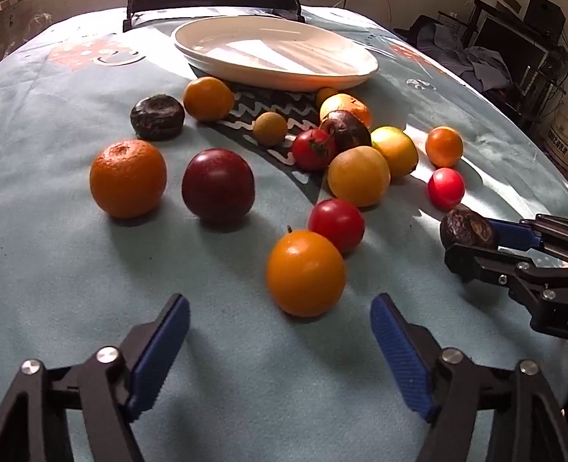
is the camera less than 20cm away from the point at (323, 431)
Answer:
yes
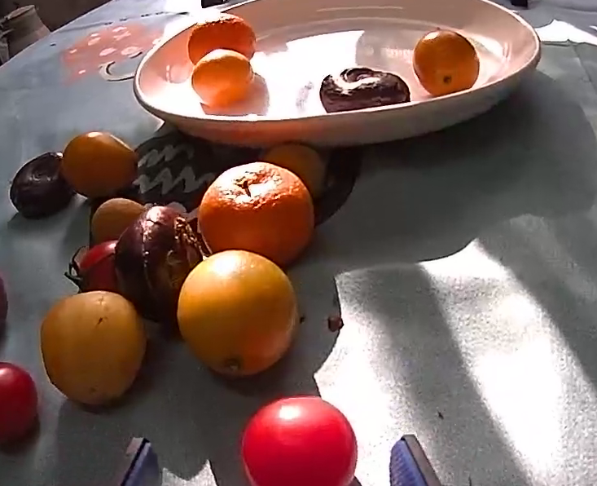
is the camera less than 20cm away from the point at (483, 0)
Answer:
no
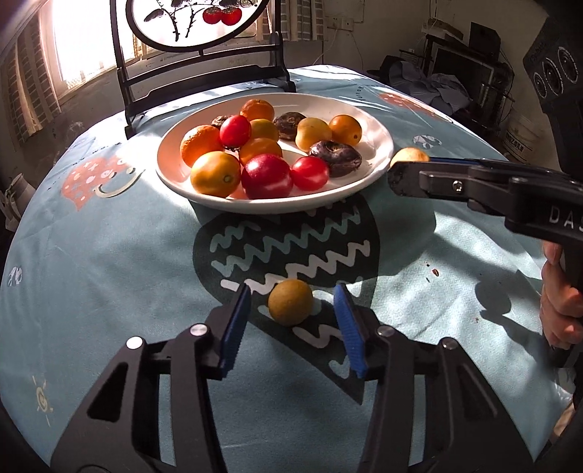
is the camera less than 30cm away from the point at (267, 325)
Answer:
yes
